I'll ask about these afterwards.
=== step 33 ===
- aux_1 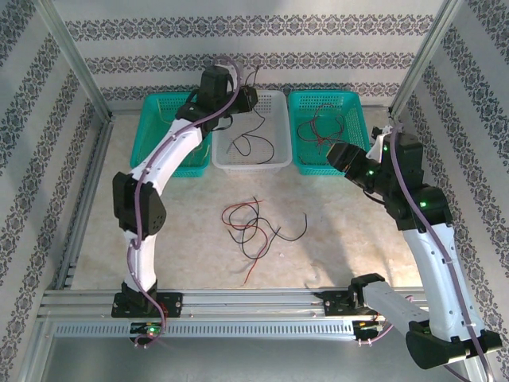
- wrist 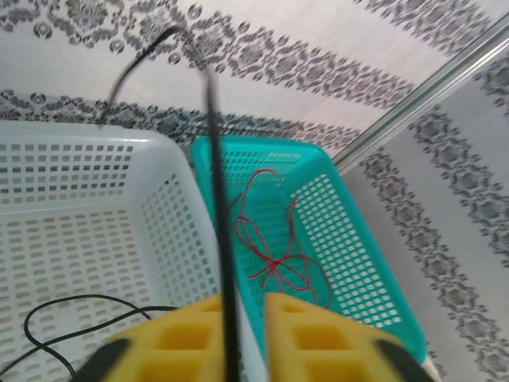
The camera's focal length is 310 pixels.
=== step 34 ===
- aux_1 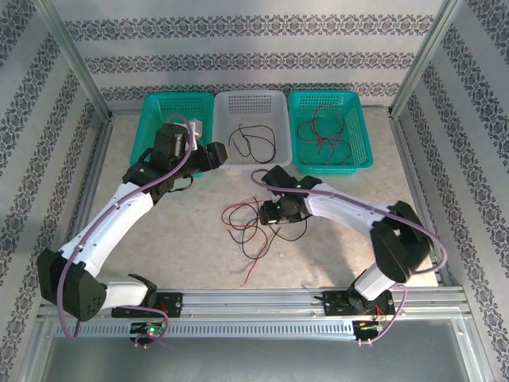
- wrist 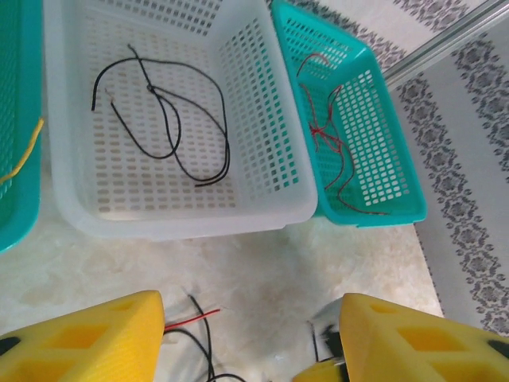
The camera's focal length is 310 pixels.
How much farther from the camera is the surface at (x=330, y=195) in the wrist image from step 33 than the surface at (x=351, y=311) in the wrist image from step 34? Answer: 43.4 cm
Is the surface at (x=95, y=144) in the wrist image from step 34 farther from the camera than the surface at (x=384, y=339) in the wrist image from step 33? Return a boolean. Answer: True
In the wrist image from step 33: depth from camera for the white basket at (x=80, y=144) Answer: 30.7 cm
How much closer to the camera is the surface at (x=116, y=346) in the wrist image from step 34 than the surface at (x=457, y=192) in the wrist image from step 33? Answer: 51.5 cm
